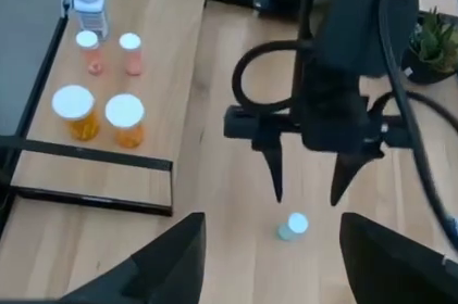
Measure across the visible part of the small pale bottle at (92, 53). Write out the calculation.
Real size ≈ 6.4 cm
Edges: (83, 30), (100, 72)
Apparent size = √((100 - 83)² + (72 - 30)²) = 45 px
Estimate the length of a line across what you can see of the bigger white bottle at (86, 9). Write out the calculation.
Real size ≈ 3.8 cm
Edges: (75, 10), (104, 8)
Apparent size = √((104 - 75)² + (10 - 8)²) = 29 px
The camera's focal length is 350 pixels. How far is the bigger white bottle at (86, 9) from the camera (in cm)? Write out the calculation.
Depth = focal length · real size / apparent size = 350 · 3.8 / 29 = 45.9 cm
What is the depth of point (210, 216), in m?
0.500
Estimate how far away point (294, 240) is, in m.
0.504
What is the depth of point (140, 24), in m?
0.550
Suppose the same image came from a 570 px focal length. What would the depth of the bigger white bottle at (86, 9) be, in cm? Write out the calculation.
Depth = focal length · real size / apparent size = 570 · 3.8 / 29 = 74.7 cm
